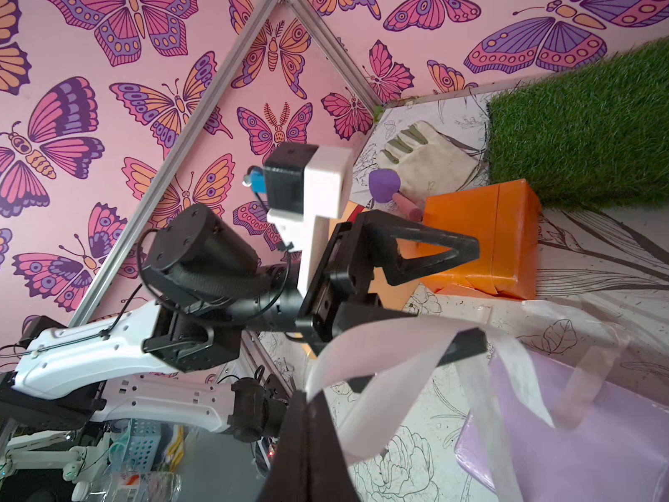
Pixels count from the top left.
Between the spot at pixel 514,455 and the spot at pixel 275,367, the nearer to the camera turns out to be the spot at pixel 514,455.
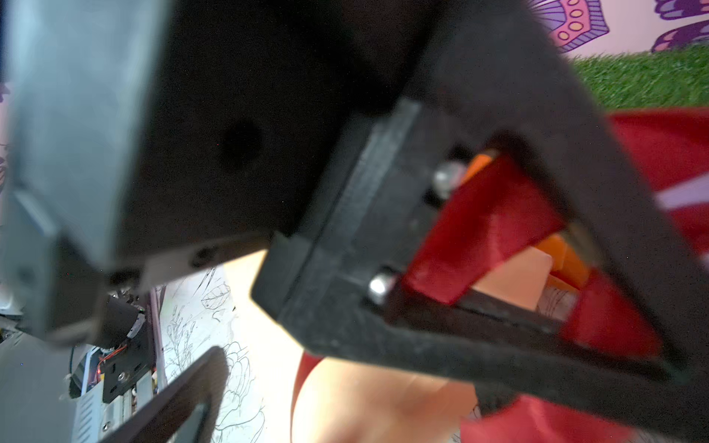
Between the spot at pixel 486,410 and the spot at pixel 608,97, the nearer to the camera turns out to be the spot at pixel 486,410.
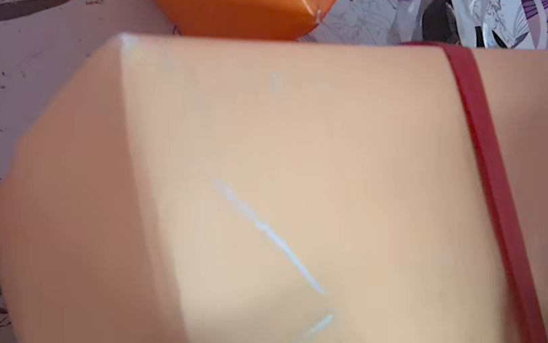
Between the spot at pixel 108,307 and the spot at pixel 505,304, the nearer to the camera turns out to be the spot at pixel 108,307.
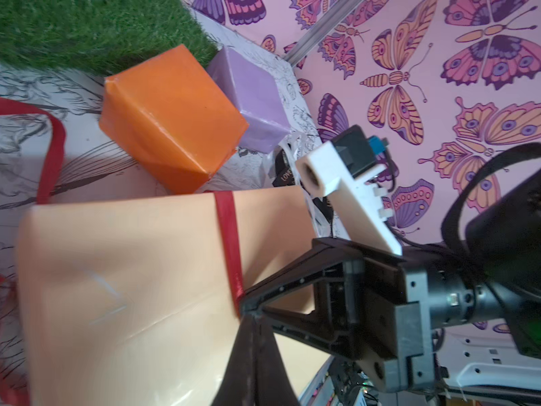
Between the spot at pixel 330,328 and the spot at pixel 492,69, the nearer to the camera turns out to be the spot at pixel 330,328.
